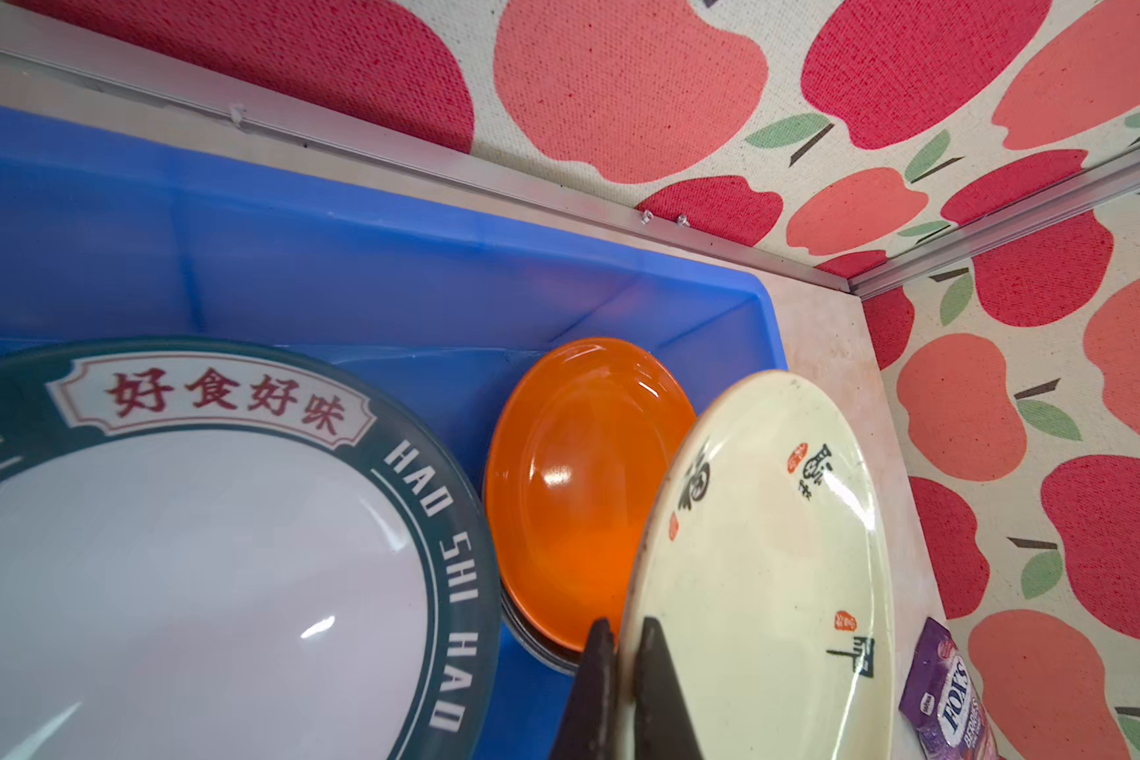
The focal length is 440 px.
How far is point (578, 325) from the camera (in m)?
0.24
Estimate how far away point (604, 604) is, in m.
0.23
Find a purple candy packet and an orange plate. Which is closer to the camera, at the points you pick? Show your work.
Purple candy packet: at (942, 703), depth ≈ 45.1 cm
Orange plate: at (595, 423), depth ≈ 24.7 cm
Depths: 24.7 < 45.1
Answer: orange plate
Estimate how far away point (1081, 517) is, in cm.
51.7
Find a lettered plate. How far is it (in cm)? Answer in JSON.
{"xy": [252, 588], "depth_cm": 14.4}
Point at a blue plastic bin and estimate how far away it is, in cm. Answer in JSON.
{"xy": [155, 240], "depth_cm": 11.3}
